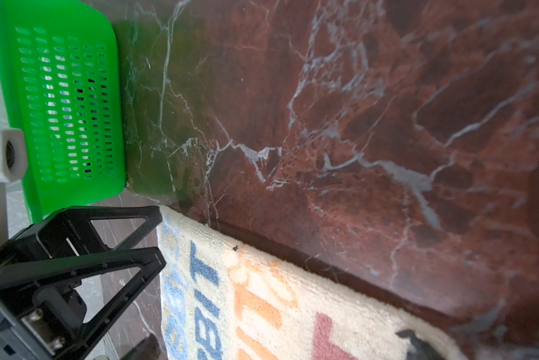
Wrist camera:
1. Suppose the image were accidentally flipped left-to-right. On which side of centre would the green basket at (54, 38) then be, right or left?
Right.
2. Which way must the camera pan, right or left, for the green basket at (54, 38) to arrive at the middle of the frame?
Left.
